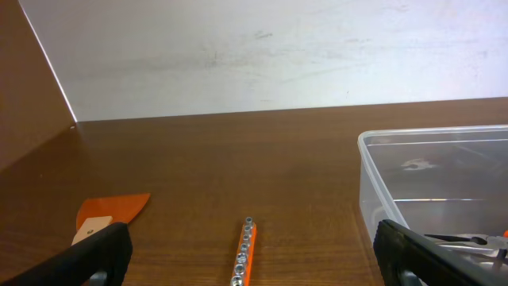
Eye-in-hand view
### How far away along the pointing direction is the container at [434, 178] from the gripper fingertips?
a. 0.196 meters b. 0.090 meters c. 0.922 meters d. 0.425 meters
a

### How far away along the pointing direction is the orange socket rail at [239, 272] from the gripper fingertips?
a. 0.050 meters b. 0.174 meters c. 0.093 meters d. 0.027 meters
c

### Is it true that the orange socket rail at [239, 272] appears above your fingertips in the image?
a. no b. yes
a

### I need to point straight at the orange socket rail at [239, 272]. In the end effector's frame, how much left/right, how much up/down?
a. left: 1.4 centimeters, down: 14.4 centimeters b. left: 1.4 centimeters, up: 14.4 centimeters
a

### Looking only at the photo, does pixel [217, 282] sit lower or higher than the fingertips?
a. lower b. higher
a

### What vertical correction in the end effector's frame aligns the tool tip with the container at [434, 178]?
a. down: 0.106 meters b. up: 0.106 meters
a

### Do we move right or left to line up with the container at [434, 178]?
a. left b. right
b

